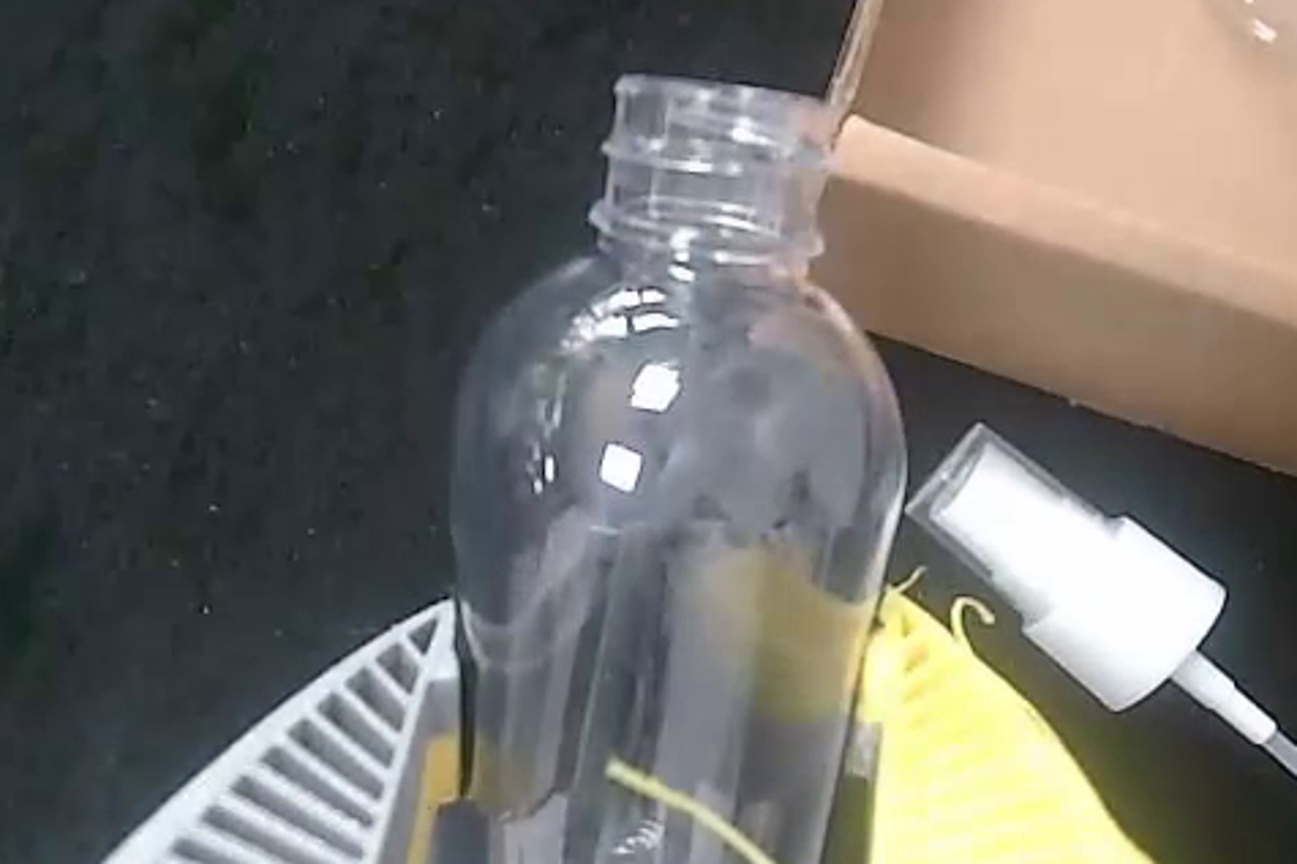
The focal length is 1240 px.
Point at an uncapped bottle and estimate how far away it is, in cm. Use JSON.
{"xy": [682, 372], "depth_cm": 10.4}
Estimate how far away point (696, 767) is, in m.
0.111
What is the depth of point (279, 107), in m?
0.201
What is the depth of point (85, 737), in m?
0.180
